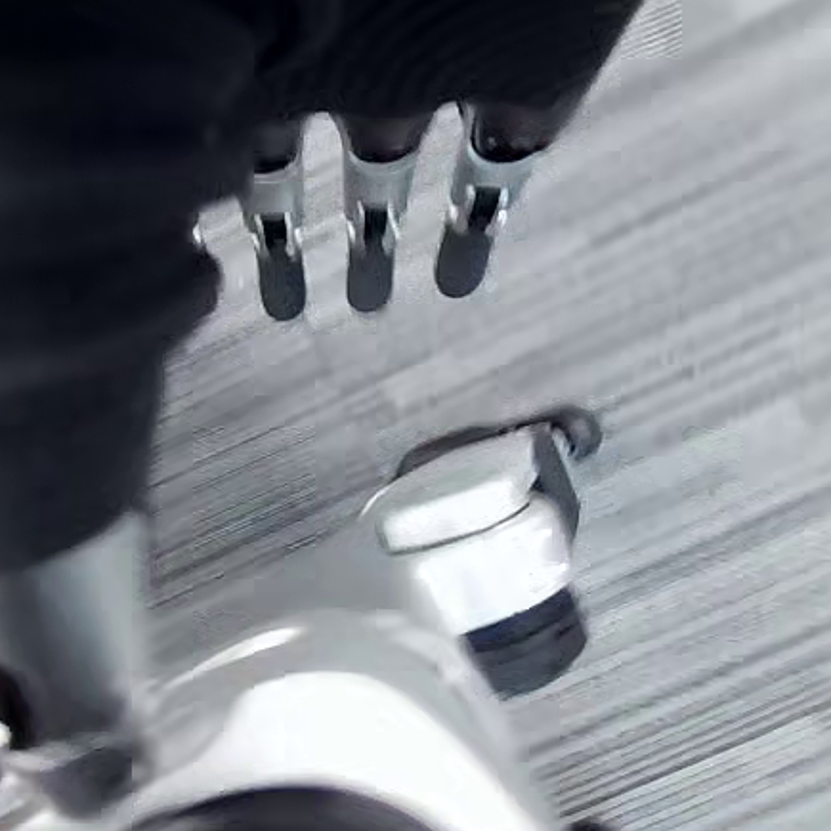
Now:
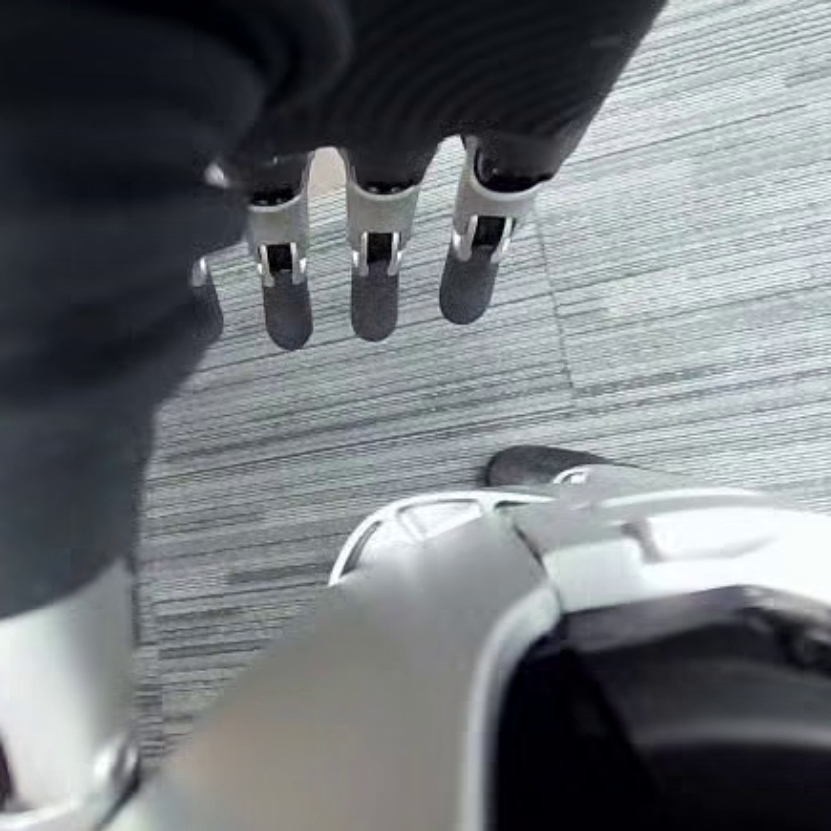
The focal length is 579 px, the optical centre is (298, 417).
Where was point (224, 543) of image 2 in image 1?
hidden
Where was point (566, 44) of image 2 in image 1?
on the gripper
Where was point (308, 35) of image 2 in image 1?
on the gripper
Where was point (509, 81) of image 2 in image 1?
on the gripper
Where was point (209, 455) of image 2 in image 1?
hidden
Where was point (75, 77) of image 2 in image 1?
on the gripper
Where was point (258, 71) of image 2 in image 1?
on the gripper
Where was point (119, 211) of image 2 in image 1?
on the gripper
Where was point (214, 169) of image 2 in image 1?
on the gripper
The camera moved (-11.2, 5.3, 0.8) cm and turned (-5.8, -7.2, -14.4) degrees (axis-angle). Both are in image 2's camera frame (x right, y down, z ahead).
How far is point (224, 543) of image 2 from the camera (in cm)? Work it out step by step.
Match in image 1: hidden, so can't triangulate
Depth: about 61.7 cm
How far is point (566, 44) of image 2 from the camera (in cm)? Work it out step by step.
Match in image 1: it moves with the camera, so can't triangulate
Depth: about 7.0 cm
